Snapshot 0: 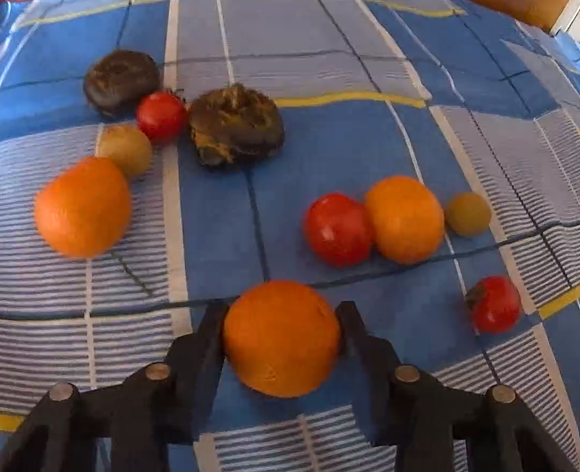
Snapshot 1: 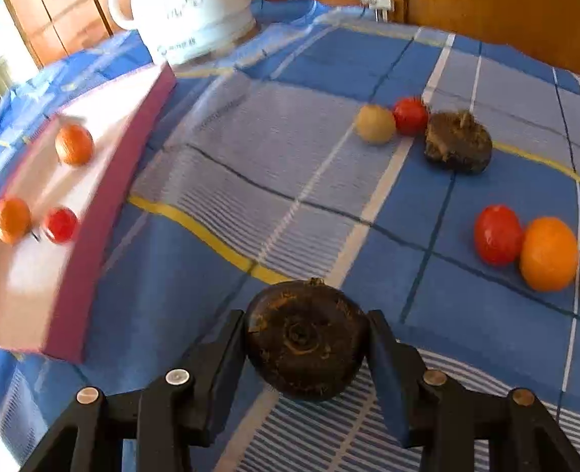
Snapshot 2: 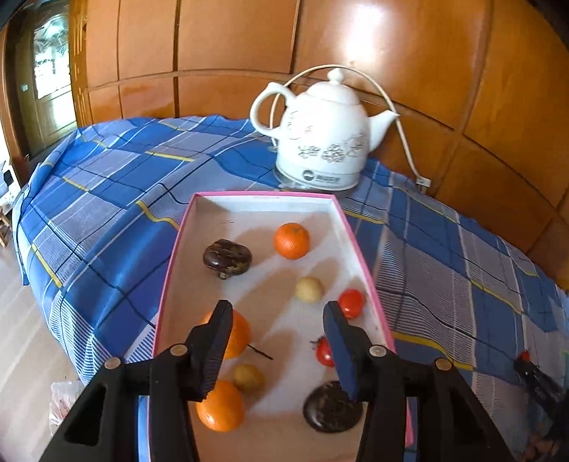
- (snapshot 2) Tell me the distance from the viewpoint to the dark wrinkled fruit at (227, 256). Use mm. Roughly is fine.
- 212 mm
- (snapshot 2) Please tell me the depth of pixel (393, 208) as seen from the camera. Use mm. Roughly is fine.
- 363 mm
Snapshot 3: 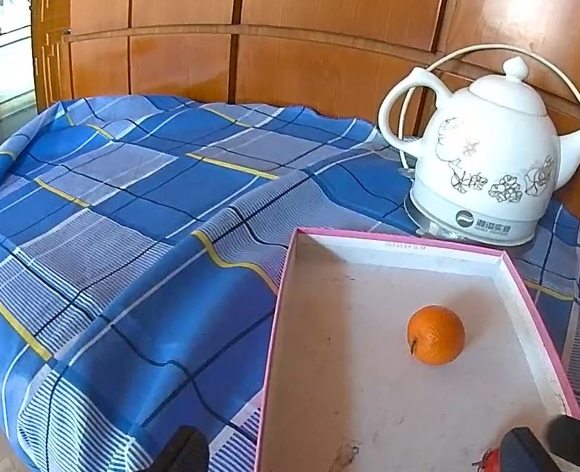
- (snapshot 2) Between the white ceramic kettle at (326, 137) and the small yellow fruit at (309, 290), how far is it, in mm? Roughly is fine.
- 210 mm
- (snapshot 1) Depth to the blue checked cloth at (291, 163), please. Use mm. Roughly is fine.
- 194 mm
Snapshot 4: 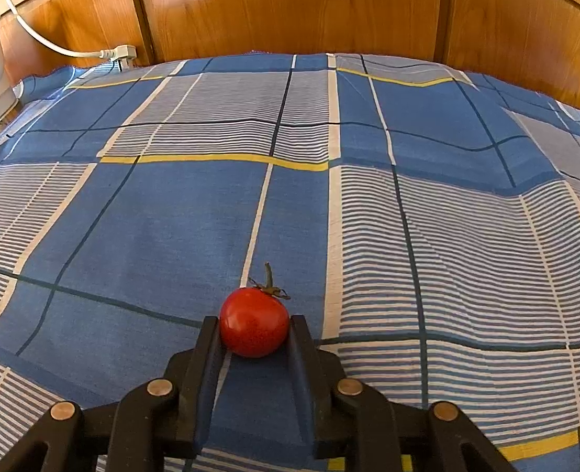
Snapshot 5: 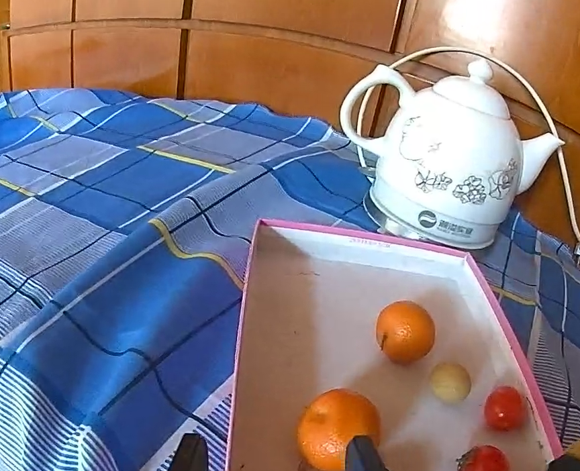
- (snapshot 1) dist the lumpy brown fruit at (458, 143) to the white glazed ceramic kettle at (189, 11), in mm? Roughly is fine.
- 307 mm
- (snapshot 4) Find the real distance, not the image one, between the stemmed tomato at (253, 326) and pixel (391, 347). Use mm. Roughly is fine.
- 54 mm
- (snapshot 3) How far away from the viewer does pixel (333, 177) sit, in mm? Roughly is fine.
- 452 mm
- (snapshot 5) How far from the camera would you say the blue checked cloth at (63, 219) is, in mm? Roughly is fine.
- 357 mm
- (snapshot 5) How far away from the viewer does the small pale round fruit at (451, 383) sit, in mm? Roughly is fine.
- 223 mm
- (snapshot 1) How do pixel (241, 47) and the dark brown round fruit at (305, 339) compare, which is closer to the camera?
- the dark brown round fruit at (305, 339)
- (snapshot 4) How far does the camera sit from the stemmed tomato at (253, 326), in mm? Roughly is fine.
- 108 mm
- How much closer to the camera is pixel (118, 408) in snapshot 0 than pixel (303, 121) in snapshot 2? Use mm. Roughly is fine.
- 243 mm
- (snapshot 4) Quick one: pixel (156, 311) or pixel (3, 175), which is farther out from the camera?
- pixel (3, 175)
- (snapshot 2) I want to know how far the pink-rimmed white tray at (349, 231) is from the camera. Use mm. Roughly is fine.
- 260 mm
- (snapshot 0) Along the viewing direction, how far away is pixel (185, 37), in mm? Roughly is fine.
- 199 mm
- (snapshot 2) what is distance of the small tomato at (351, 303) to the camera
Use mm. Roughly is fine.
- 197 mm
